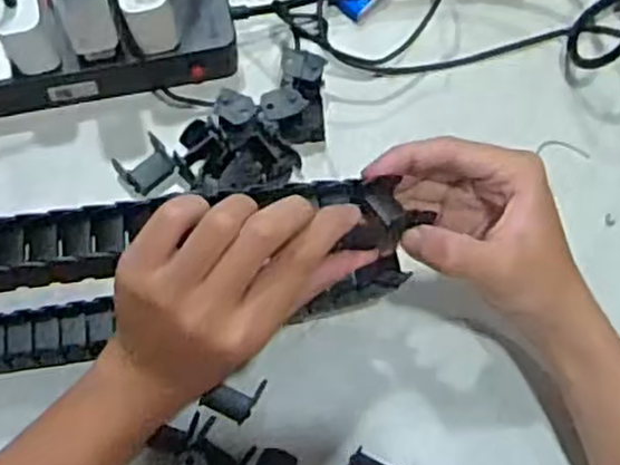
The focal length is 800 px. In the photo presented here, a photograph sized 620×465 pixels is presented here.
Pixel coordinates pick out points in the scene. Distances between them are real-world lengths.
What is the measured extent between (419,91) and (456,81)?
2.7 cm

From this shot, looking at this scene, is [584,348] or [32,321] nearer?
[584,348]

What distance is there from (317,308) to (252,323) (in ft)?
0.339

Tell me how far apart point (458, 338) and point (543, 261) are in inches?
4.01

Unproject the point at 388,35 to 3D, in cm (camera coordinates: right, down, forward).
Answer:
(5.3, -13.4, 55.3)

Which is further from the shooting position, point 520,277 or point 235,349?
point 520,277

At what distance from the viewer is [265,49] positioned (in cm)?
54.7

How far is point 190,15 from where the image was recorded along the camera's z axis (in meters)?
0.518

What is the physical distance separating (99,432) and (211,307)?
109 millimetres

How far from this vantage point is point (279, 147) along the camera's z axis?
0.498m

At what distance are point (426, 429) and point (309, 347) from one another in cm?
8.3

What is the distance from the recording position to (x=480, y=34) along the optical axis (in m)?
0.565

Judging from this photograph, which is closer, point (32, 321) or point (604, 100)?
point (32, 321)

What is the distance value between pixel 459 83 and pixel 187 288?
0.295 meters

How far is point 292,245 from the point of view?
339 millimetres

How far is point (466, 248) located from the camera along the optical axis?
1.197ft

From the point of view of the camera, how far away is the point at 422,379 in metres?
0.463

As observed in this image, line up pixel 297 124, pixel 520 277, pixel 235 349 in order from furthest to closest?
pixel 297 124 → pixel 520 277 → pixel 235 349

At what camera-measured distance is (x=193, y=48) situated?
0.510 meters

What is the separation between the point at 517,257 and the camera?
38.0cm

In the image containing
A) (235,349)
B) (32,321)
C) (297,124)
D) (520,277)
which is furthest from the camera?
(297,124)

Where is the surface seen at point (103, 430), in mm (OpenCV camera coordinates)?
(-103, 99, 388)

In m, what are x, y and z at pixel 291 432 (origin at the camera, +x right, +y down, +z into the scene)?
(-0.011, 0.115, 0.452)
